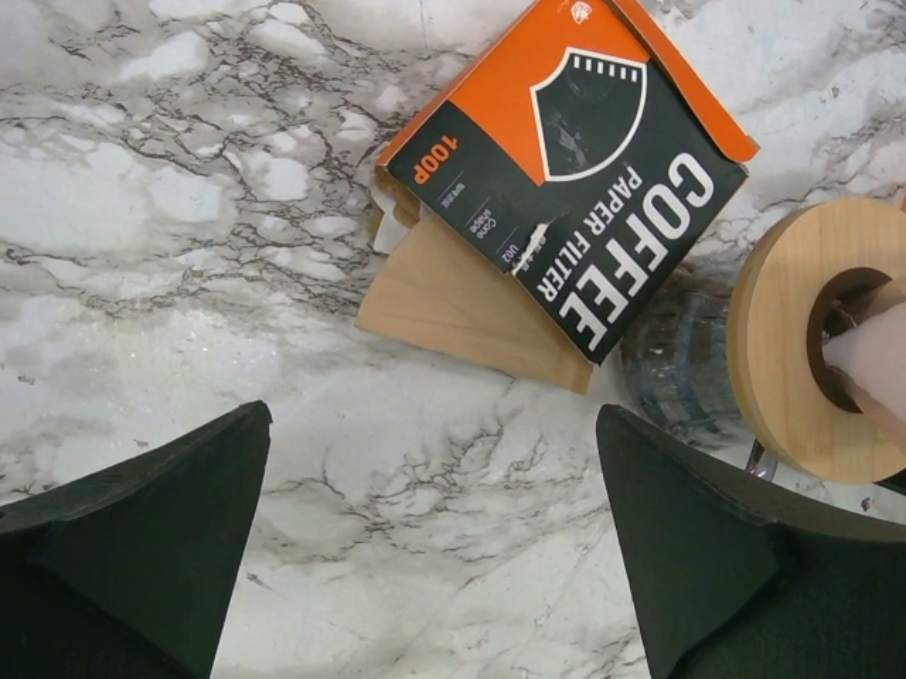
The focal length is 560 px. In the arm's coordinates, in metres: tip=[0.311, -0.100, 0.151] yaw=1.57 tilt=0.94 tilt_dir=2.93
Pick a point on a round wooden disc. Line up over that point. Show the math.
Round wooden disc: at (847, 234)
Spot straight below the gripper: (369, 394)
Offset right in the image ≈ 0.179 m
Offset up in the image ≈ 0.068 m
Image right, in the arm's axes = (cos(yaw), sin(yaw)) = (cos(1.57), sin(1.57)) = (0.001, 1.000)
Image up, in the arm's axes = (-sin(yaw), cos(yaw)) = (-1.000, 0.001)
Move = offset right × image right + offset up × image up = 0.179 × (0.001, 1.000) + 0.068 × (-1.000, 0.001) = (-0.068, 0.179) m
New position = tip + move = (0.311, -0.100) + (-0.068, 0.179) = (0.243, 0.079) m
Length of the move = √((-0.068)² + 0.179²) = 0.191 m
Lined up before moving (within 0.02 m)? 0.191 ≥ 0.02, so no
